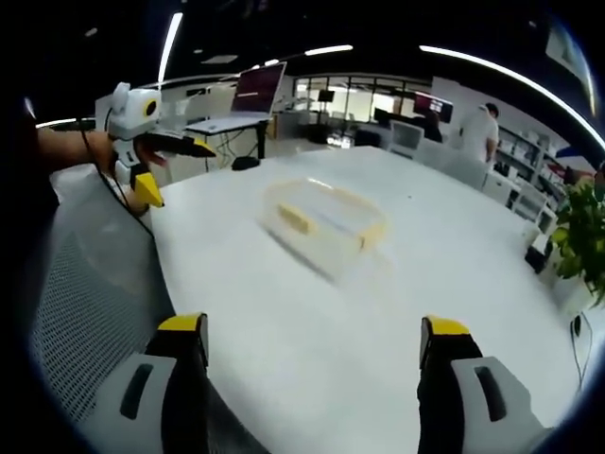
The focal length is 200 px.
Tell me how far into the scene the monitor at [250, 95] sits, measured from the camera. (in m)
0.684
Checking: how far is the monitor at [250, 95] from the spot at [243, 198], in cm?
57.3
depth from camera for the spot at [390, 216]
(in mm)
413
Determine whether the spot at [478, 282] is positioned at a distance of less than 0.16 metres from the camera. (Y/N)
N
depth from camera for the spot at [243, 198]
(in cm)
42.9
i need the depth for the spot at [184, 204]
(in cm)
39.2
